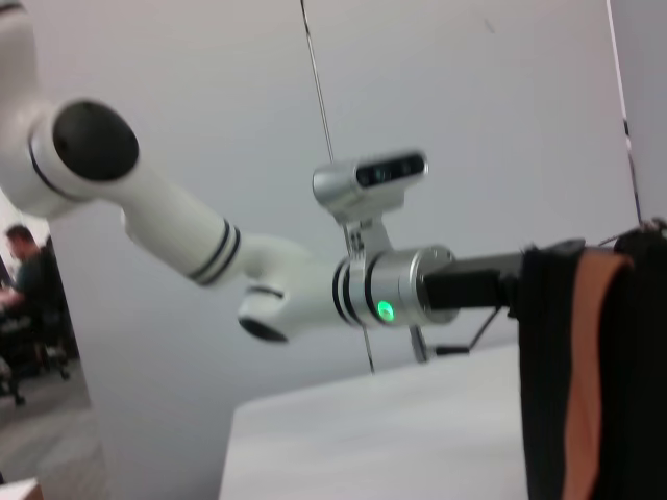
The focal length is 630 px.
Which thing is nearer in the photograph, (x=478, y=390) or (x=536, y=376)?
(x=536, y=376)

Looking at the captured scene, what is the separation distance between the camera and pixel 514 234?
2.827 ft

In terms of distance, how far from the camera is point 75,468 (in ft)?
8.84

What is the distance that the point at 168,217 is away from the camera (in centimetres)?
47.9

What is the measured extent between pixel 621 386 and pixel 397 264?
0.19 meters

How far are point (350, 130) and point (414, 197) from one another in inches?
4.81

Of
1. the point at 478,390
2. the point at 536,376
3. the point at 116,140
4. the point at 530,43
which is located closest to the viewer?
the point at 536,376

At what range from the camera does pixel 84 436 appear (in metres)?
3.06

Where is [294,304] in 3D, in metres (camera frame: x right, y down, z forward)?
(-0.037, 0.043, 0.506)

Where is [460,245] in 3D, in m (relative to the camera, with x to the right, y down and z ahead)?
(0.162, -0.008, 0.856)

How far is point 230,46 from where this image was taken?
0.80 m

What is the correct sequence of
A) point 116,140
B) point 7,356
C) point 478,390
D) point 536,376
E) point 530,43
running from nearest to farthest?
1. point 536,376
2. point 116,140
3. point 478,390
4. point 530,43
5. point 7,356

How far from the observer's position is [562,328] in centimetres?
31.5

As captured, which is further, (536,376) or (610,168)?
(610,168)

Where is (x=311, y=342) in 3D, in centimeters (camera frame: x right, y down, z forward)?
(-4.0, 12.4, 85.8)

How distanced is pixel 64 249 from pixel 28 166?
1.360ft

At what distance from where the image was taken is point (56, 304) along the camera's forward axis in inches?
166.47

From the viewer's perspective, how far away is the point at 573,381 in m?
0.31

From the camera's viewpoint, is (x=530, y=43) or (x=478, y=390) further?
(x=530, y=43)

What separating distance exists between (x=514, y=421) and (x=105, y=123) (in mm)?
461

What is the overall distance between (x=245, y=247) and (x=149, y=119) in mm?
372

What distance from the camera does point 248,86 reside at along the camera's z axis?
80.8cm

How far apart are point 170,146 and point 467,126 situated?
0.39 m
